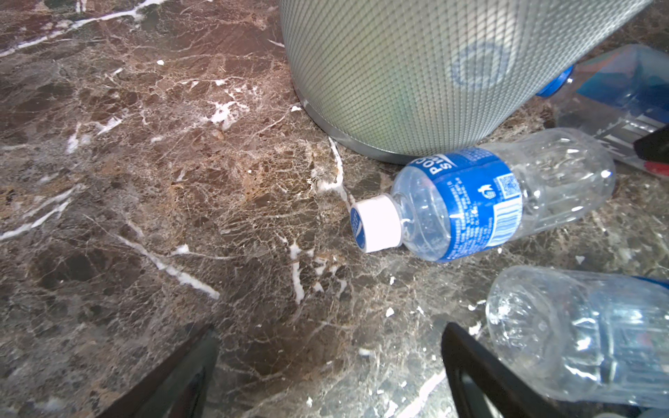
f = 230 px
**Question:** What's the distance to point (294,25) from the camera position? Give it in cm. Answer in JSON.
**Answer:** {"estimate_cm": 15.0}

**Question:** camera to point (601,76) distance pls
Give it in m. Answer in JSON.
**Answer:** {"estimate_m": 0.214}

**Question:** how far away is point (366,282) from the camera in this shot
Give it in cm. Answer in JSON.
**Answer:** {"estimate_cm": 16.9}

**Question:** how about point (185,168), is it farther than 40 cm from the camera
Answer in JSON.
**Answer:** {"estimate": false}

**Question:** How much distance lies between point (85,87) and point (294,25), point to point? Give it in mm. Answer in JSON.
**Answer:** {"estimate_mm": 203}

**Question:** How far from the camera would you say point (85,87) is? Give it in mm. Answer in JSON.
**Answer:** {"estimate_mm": 208}

